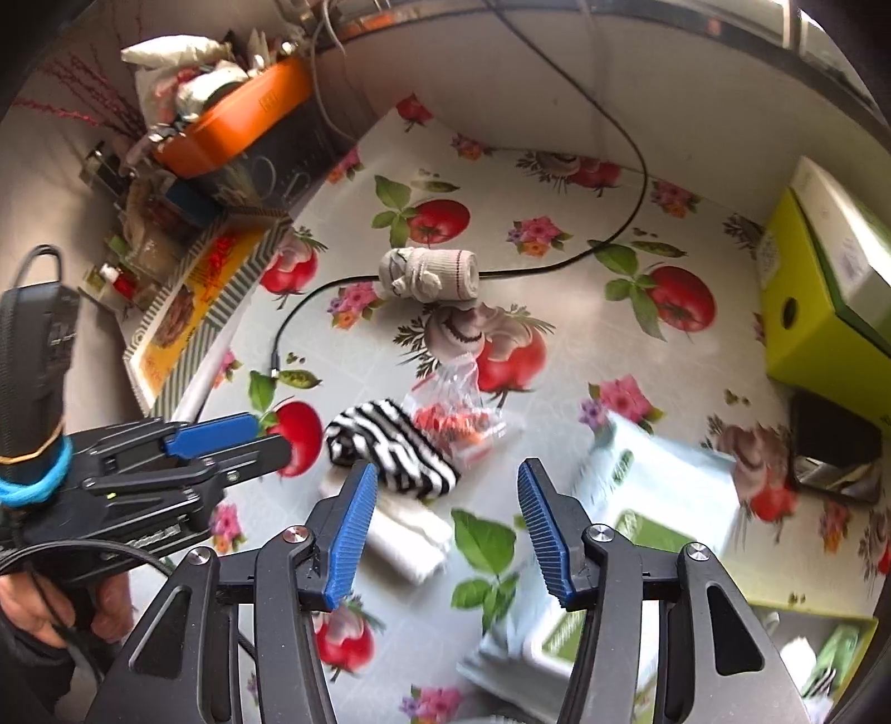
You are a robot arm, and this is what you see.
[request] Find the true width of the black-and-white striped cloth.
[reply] 0.044 metres
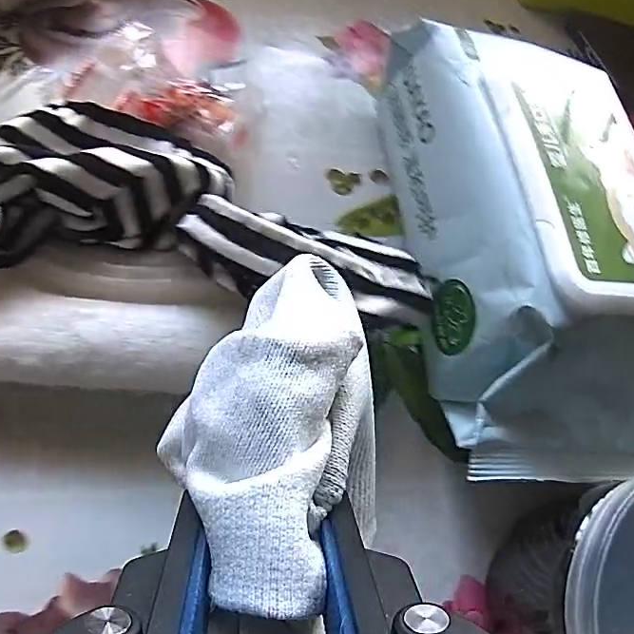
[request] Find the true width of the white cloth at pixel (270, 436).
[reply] 0.045 metres
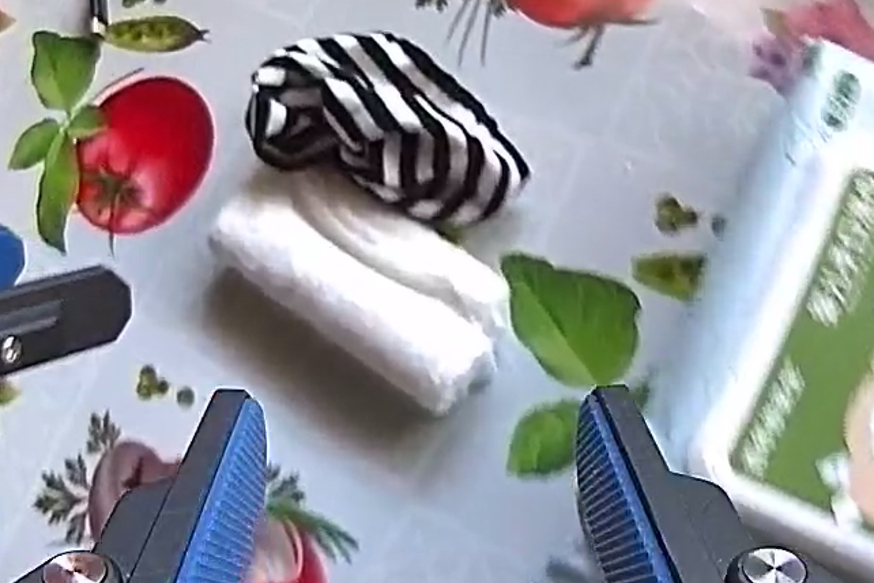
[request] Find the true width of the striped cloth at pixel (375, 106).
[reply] 0.049 metres
